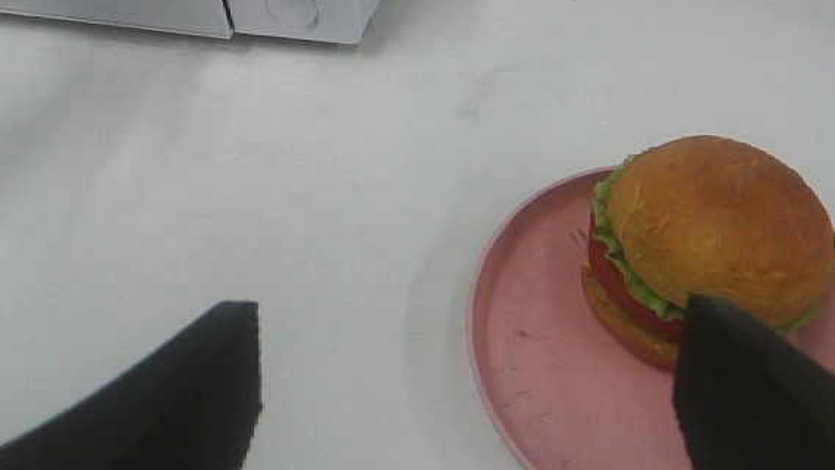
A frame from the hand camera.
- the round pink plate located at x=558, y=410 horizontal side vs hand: Right
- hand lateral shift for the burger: Right by 112 mm
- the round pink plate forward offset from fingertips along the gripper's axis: 196 mm
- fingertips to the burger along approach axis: 187 mm
